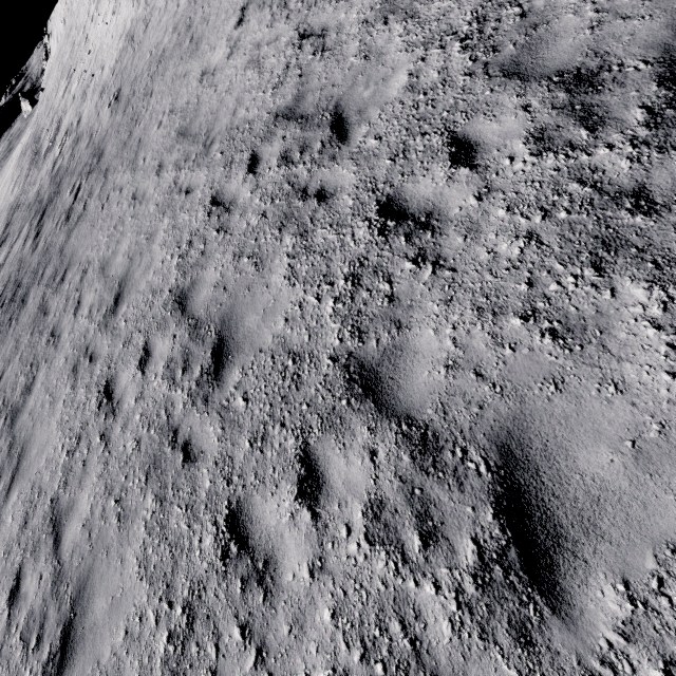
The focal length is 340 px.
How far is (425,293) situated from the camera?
359 cm

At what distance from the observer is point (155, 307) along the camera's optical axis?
6.39 meters

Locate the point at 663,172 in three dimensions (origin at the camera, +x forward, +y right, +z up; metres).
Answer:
(2.84, 2.73, 1.39)

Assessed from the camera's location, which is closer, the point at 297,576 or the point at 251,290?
the point at 297,576

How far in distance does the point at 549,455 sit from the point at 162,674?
4410mm

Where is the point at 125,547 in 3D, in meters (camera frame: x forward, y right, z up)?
(4.47, -2.81, -2.77)

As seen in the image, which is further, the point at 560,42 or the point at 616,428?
the point at 560,42

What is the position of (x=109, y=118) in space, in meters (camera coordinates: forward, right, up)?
(13.77, -9.31, 8.93)

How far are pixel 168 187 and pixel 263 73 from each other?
11.2 ft

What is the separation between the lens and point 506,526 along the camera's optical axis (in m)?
2.52

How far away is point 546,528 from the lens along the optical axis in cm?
240

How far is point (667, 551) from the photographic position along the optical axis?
2.07 metres

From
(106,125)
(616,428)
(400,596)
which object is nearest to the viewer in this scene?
(616,428)

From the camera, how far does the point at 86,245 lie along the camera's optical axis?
979cm

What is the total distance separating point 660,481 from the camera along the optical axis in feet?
7.20

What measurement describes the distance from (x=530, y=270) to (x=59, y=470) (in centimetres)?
793

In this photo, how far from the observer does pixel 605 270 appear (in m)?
2.80

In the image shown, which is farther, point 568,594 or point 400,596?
point 400,596

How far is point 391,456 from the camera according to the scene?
3.14 metres

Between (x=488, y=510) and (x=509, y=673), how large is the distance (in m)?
0.96

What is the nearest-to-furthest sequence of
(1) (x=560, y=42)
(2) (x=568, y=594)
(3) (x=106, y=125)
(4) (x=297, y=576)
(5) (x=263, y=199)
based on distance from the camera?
(2) (x=568, y=594), (4) (x=297, y=576), (1) (x=560, y=42), (5) (x=263, y=199), (3) (x=106, y=125)

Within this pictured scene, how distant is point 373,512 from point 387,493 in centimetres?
21

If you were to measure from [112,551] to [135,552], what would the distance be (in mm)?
515
